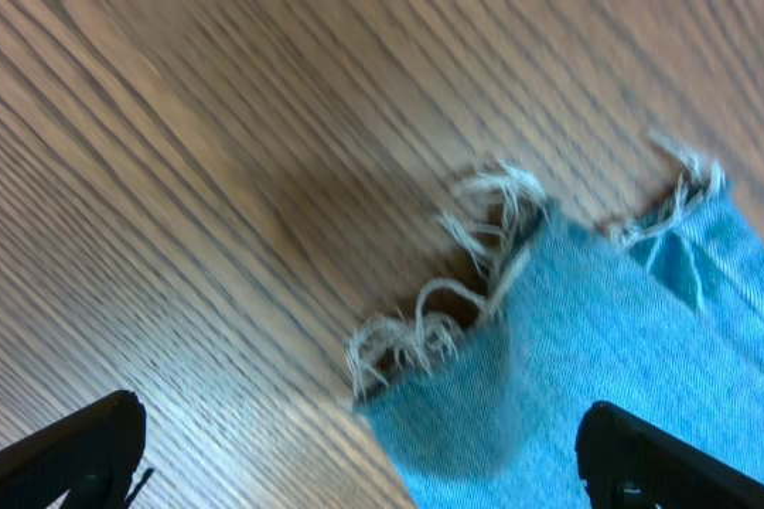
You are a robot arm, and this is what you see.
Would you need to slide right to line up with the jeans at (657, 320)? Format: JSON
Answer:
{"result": true}
